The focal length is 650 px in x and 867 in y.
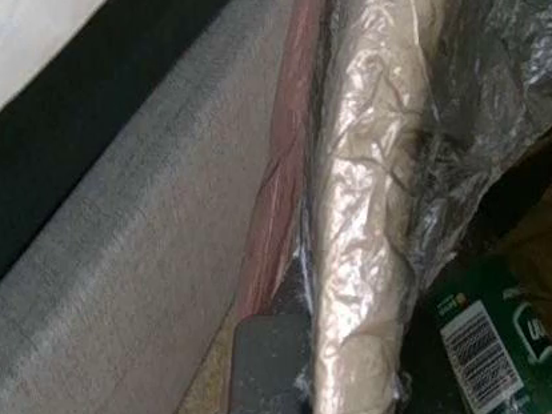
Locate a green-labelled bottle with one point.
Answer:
[490,361]

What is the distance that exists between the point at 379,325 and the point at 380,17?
0.126 ft

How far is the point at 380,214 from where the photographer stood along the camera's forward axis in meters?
0.104

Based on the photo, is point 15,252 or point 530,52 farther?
point 15,252

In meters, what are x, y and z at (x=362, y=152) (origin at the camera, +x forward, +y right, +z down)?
(0.106, 0.014, -0.007)

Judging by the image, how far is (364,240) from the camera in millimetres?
103

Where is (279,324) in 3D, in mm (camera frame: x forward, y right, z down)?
(126, 1, 17)

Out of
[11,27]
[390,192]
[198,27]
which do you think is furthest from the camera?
[198,27]

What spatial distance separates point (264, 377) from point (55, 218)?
307mm

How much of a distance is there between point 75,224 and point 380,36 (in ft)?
1.069

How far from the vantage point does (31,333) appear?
0.381 metres

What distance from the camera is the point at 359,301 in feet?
0.332

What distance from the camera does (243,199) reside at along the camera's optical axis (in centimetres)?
53.1

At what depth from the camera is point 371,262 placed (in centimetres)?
10.2

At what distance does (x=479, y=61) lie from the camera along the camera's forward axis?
0.434ft

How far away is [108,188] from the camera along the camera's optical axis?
16.37 inches

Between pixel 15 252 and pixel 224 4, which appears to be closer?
pixel 15 252

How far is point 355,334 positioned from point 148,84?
351 mm
